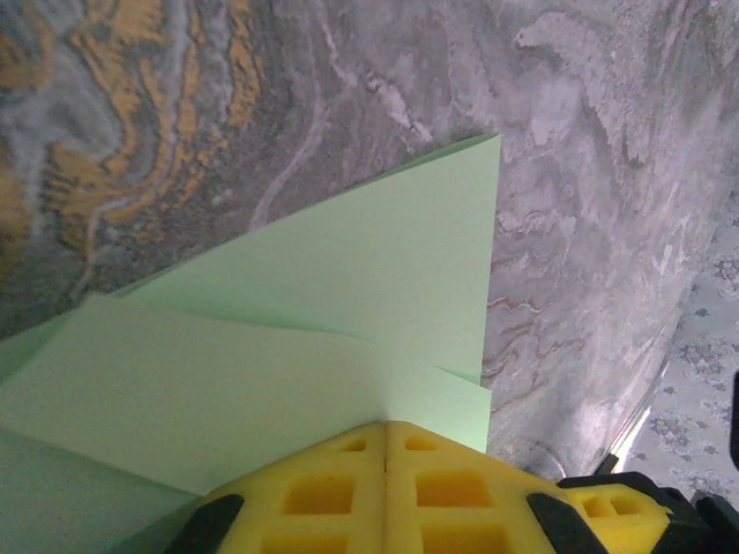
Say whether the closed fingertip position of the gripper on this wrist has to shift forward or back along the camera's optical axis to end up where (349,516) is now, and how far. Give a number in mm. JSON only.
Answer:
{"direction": "back", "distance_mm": 34}

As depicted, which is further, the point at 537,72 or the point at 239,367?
the point at 537,72

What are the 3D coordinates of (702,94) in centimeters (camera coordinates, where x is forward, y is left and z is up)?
(20.6, -15.1, 8.5)

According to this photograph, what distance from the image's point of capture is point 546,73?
0.095 metres

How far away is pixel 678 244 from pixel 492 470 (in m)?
0.307

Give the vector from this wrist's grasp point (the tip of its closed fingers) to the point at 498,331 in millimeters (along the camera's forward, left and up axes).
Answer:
(30, -32, 20)

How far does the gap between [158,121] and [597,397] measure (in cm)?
29.7

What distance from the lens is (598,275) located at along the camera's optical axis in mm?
180

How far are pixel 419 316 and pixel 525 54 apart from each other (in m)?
0.055

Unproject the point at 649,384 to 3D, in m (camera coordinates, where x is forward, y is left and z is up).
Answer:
(0.493, -0.301, -0.118)

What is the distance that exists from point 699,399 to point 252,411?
2.235 feet

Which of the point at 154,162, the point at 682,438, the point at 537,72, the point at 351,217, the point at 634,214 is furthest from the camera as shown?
the point at 682,438

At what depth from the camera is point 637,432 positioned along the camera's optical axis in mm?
607

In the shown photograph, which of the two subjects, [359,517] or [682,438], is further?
[682,438]

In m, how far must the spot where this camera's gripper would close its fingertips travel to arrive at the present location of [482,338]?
0.038

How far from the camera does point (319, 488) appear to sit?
0.071 m

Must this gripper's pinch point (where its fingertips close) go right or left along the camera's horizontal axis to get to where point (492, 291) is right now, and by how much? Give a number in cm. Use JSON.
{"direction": "right", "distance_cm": 2.8}

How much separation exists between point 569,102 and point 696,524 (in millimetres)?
161

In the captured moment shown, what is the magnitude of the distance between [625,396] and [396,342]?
0.367 metres

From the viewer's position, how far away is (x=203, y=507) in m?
0.061

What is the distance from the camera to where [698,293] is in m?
0.550

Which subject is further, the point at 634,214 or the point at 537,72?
the point at 634,214

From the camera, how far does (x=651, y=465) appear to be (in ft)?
2.060

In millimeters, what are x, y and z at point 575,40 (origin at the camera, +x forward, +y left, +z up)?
(99, -44, 52)

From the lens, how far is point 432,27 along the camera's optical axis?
6.6 centimetres

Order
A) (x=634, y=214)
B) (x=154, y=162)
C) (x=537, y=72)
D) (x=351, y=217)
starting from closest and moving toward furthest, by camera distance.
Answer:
(x=154, y=162), (x=351, y=217), (x=537, y=72), (x=634, y=214)

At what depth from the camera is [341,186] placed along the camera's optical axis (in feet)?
0.207
